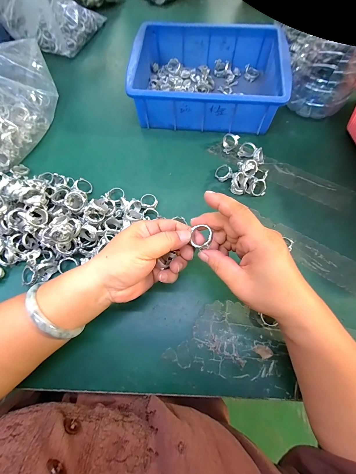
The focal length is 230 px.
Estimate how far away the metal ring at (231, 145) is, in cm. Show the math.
Opposite edges: (228, 133), (228, 154)
Physical size ≈ 3.4 cm
Size in pixels = 154 − 133 = 21 px
Depth = focal length × physical size ÷ size in pixels = 230 × 3.4 ÷ 21 = 37.2 cm
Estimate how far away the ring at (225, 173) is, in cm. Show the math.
Opposite edges: (214, 173), (233, 173)
Physical size ≈ 3.0 cm
Size in pixels = 233 − 214 = 19 px
Depth = focal length × physical size ÷ size in pixels = 230 × 3.0 ÷ 19 = 36.3 cm
